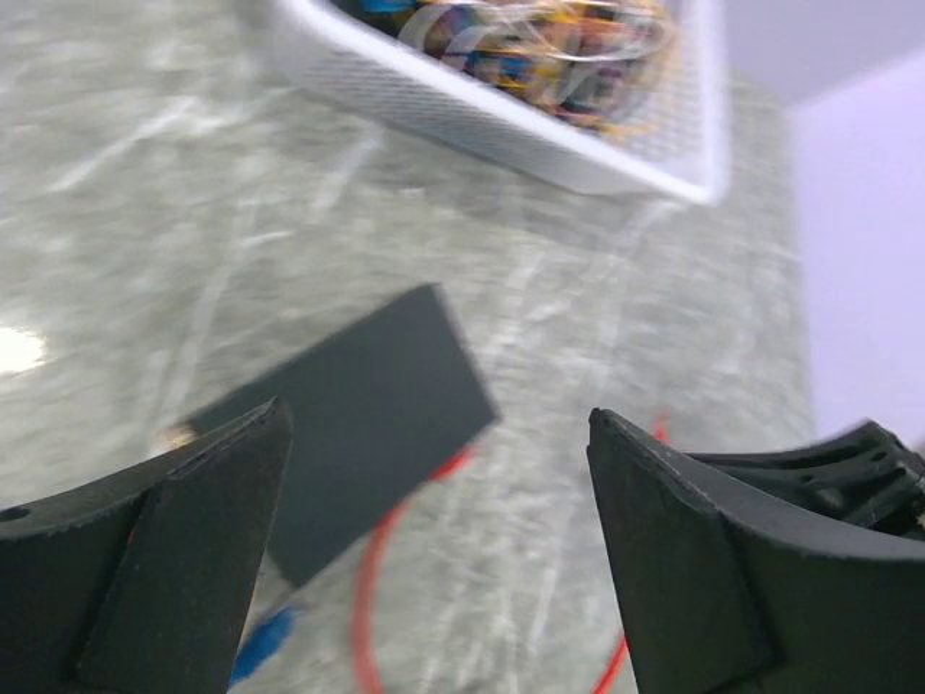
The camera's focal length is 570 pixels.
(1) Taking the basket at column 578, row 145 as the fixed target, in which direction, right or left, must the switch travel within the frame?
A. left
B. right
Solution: B. right
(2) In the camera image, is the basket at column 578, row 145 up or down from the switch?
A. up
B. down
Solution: A. up
